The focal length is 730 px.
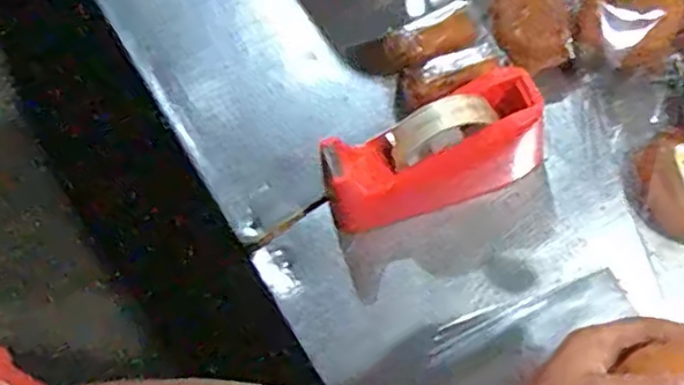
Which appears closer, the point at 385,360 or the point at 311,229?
the point at 385,360

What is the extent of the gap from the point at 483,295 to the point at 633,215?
15.6 centimetres

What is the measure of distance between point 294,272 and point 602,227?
0.291 metres

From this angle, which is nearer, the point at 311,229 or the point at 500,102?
the point at 500,102

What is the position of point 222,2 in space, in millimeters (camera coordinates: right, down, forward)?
(-127, -208, 809)

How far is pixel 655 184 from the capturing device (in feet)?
2.099

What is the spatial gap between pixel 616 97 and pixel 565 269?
0.175m

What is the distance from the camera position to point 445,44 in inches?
26.45

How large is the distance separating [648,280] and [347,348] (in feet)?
0.910

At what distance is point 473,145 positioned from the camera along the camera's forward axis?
621 mm

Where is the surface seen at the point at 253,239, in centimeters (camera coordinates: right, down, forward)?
(-8.1, 4.4, 72.0)

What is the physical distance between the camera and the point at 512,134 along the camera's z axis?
61.6 centimetres

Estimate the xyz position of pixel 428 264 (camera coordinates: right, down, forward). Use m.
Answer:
(0.083, 0.066, 0.684)

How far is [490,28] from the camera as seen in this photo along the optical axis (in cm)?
72.7

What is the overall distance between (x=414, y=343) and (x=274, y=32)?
360mm

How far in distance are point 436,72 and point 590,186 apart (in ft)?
0.607

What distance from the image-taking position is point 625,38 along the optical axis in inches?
26.29

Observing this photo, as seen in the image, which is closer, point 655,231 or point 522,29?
point 655,231

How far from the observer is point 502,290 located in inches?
25.69

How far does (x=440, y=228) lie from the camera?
69.2 centimetres

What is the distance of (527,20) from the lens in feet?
2.350
